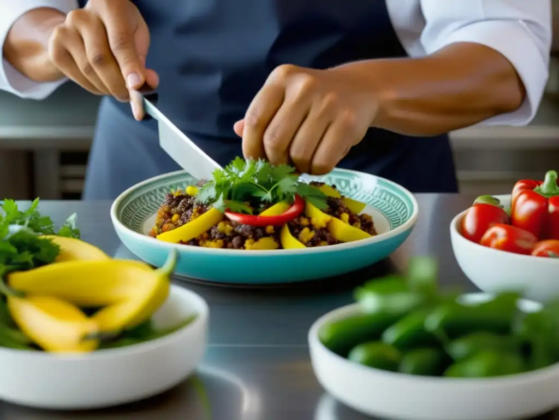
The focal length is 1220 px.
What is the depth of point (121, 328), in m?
0.86
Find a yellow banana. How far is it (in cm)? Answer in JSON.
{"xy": [102, 287], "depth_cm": 89.3}
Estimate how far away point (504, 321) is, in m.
0.85
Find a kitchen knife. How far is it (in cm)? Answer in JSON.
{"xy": [177, 141], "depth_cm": 128.3}
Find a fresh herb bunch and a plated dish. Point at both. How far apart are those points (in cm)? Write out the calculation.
Fresh herb bunch: at (256, 186), depth ~ 112.8 cm
Plated dish: at (278, 260), depth ~ 103.6 cm
Offset across the image ~ 6.8 cm
Depth offset = 112.8 - 103.6 = 9.2 cm
Distance = sqrt(offset across the image**2 + depth offset**2) = sqrt(6.8**2 + 9.2**2) = 11.4 cm
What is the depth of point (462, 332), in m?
0.84
